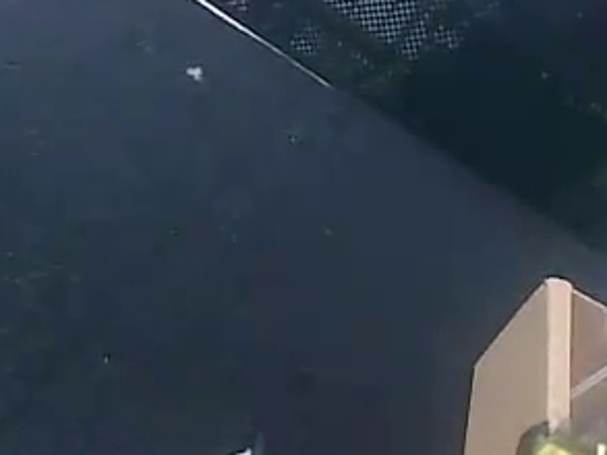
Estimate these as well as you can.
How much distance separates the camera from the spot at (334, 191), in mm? 359 mm
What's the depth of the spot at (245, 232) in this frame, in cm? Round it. 32 cm
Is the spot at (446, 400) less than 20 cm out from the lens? no
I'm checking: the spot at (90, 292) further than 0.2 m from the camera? yes
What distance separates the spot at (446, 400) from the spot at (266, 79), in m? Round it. 0.16 m
